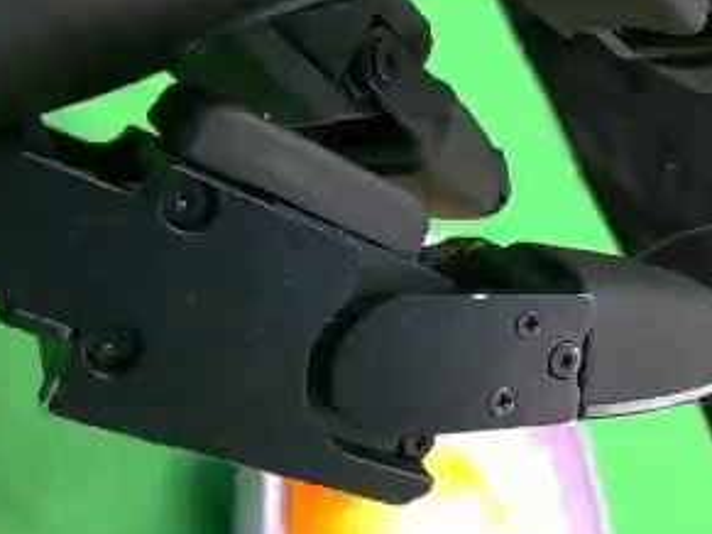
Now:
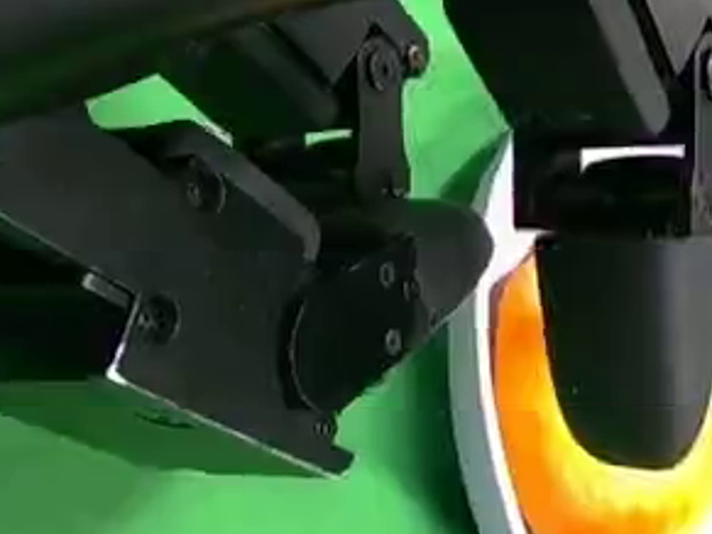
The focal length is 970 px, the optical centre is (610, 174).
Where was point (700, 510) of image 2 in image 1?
out of view
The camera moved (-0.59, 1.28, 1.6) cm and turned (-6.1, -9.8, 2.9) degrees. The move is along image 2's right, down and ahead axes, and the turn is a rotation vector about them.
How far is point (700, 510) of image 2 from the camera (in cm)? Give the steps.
Same point in image 1: out of view, so can't triangulate
Estimated depth ≈ 22.9 cm
